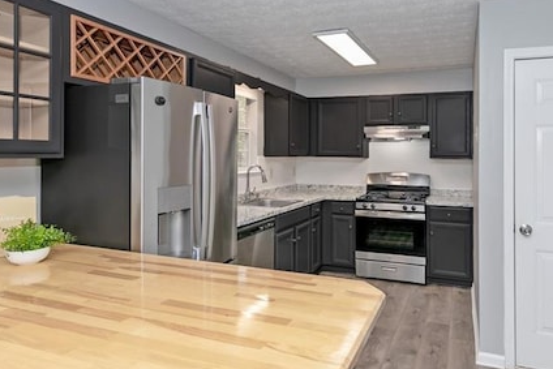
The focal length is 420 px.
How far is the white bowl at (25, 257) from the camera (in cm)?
185.4
